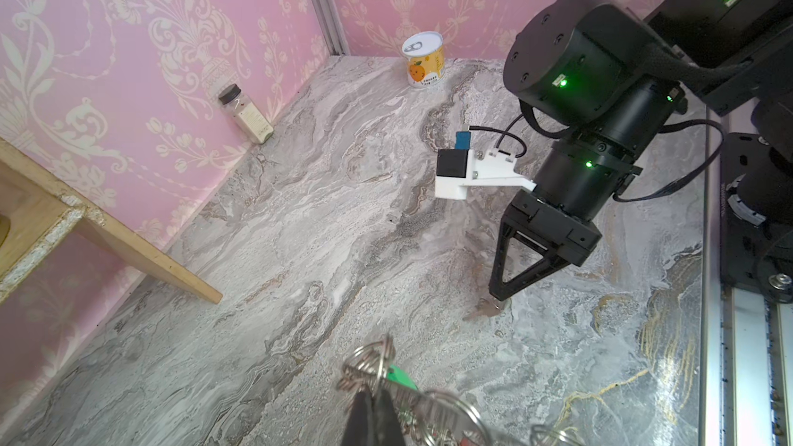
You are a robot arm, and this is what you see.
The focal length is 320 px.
Judged by distance to the camera, the green tag near column 398, row 376 versus the can near column 423, row 47 is closer.
In image terms, the vertical direction the green tag near column 398, row 376 must move to reach the can near column 423, row 47 is up.
